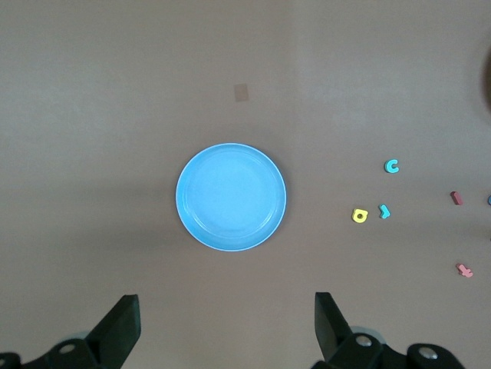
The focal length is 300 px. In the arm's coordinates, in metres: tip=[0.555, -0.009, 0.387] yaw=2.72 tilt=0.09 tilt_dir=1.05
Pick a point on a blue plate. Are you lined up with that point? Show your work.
Blue plate: at (231, 192)
Where the gripper would land: (244, 184)
Error right in the image ≈ -0.024 m
Error up in the image ≈ -0.015 m
Image right, in the arm's axes = (cos(yaw), sin(yaw)) = (cos(2.72), sin(2.72)) = (-0.912, 0.409)
Image up, in the arm's axes = (-sin(yaw), cos(yaw)) = (-0.409, -0.912)
Move = error right * image right + error up * image up = -0.024 * (-0.912, 0.409) + (-0.015) * (-0.409, -0.912) = (0.028, 0.004) m
Goal = tip + move = (0.555, -0.009) + (0.028, 0.004) = (0.583, -0.005) m
Length of the move = sqrt(0.028^2 + 0.004^2) = 0.028 m
Lined up (within 0.02 m)? 0.028 >= 0.02, so no
